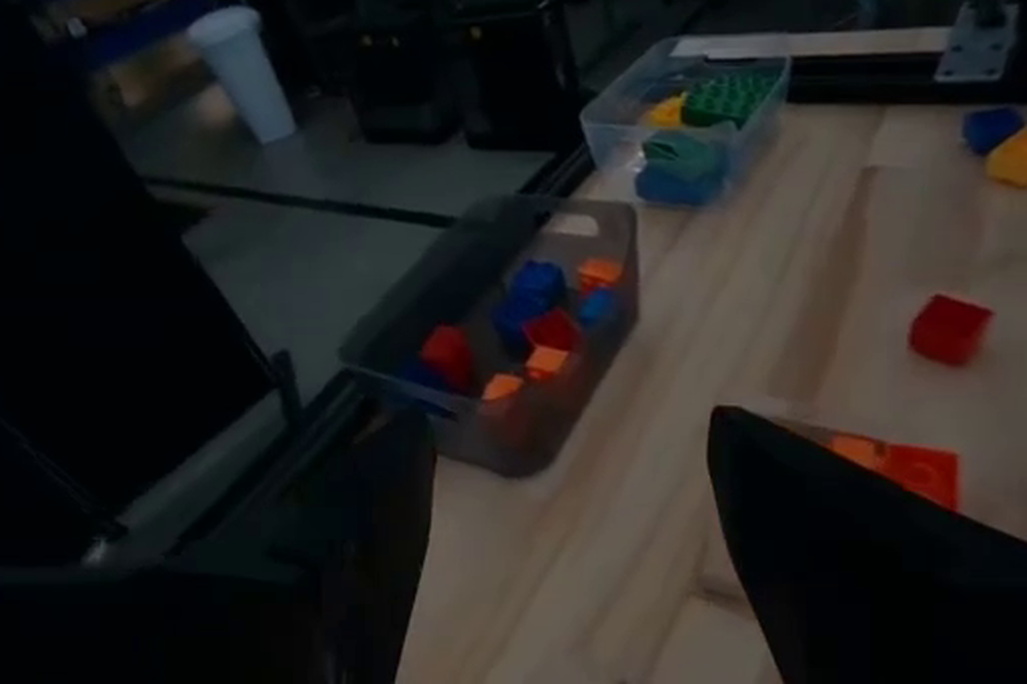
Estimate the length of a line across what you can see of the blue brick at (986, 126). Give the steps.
True size ~ 4.4 cm
Endpoints: (967, 141), (1012, 108)
Size in pixels = sqrt((1012 - 967)**2 + (141 - 108)**2) = 56 px
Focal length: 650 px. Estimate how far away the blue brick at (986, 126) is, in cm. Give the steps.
Depth = focal length * true size / size in pixels = 650 * 4.4 / 56 = 51.1 cm
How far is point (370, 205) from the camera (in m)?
2.589
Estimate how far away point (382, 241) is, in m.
2.345
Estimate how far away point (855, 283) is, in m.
0.453
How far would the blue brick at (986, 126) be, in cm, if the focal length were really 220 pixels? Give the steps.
Depth = focal length * true size / size in pixels = 220 * 4.4 / 56 = 17.3 cm
